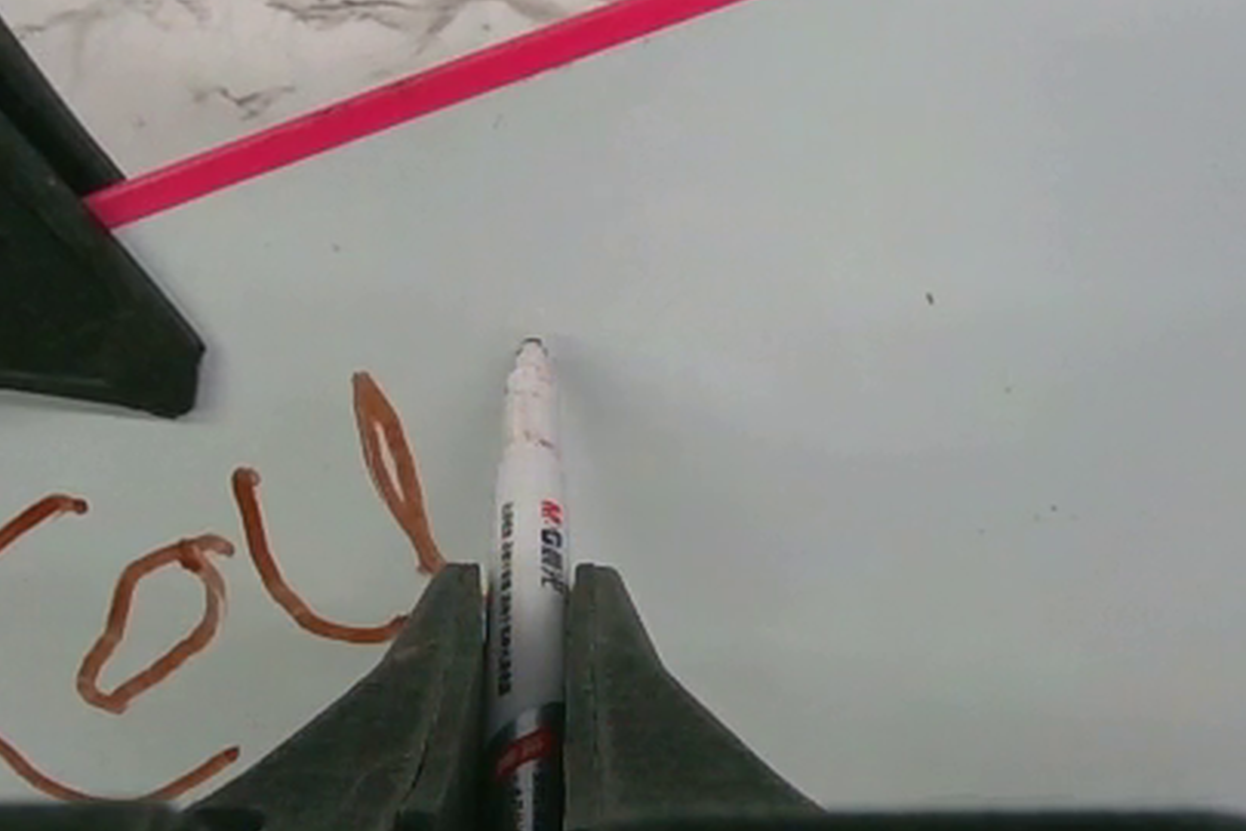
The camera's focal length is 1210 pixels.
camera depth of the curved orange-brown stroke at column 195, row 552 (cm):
20.2
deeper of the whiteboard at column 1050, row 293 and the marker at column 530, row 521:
whiteboard
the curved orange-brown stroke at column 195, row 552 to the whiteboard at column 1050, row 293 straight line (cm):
14.6
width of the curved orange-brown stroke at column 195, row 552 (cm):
1.7
